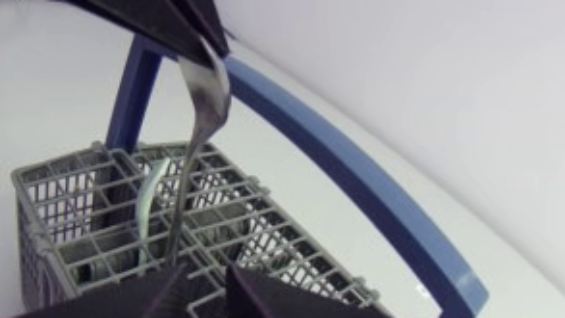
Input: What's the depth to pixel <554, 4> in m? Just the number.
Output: 0.538
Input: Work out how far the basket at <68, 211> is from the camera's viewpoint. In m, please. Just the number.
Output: 0.223
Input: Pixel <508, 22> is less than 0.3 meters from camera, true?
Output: No.
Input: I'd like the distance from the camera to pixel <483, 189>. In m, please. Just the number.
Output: 0.670
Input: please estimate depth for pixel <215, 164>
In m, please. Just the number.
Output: 0.305
